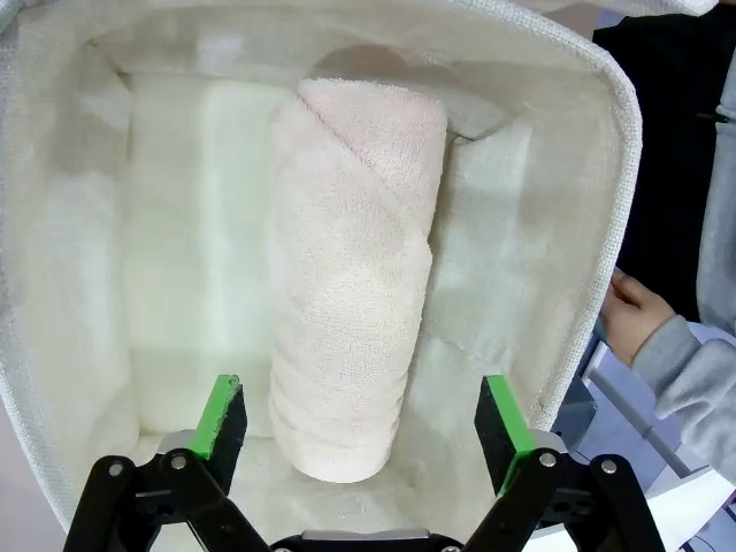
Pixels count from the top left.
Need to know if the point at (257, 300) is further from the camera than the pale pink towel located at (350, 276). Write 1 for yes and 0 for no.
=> 1
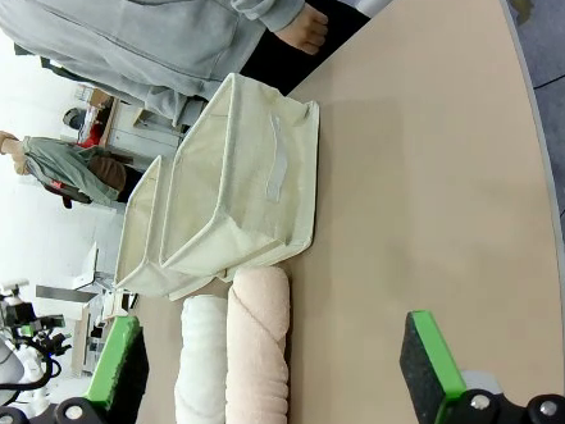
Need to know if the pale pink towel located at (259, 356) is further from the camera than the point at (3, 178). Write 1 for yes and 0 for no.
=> 0
